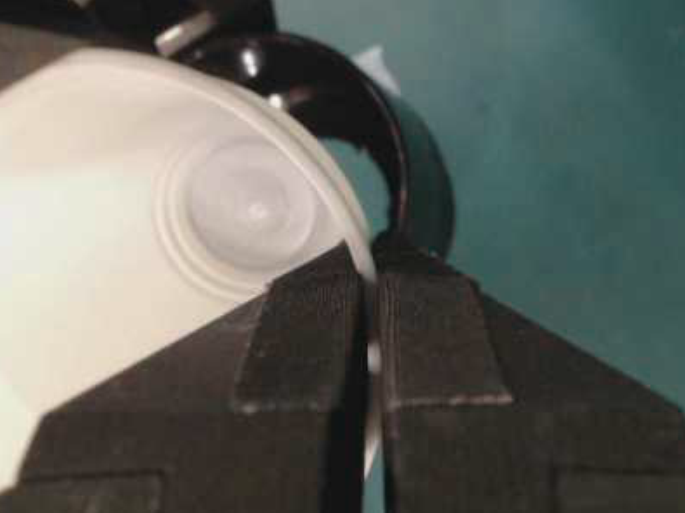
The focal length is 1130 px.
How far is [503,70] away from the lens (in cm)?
35.8

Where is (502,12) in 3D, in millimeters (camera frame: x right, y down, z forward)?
(51, -78, 358)

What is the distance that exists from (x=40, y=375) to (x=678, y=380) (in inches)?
8.80

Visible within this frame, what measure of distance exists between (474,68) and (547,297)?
0.077 m

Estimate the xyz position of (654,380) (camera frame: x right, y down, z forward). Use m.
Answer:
(0.097, 0.039, 0.347)

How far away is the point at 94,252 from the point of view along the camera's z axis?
0.604 feet

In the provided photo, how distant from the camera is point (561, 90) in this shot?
0.354 m

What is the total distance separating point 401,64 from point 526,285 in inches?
3.23

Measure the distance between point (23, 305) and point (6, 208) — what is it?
0.016 metres

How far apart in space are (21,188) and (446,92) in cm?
20.6

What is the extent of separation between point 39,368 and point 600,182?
216 millimetres

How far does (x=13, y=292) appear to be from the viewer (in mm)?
181

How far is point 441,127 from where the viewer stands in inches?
14.29

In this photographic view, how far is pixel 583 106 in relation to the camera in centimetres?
35.2

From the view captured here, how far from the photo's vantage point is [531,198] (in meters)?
0.356

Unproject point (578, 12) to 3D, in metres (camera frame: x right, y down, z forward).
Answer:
(0.075, -0.077, 0.352)

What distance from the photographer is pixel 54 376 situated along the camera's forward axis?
7.20 inches

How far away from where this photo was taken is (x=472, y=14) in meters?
0.360
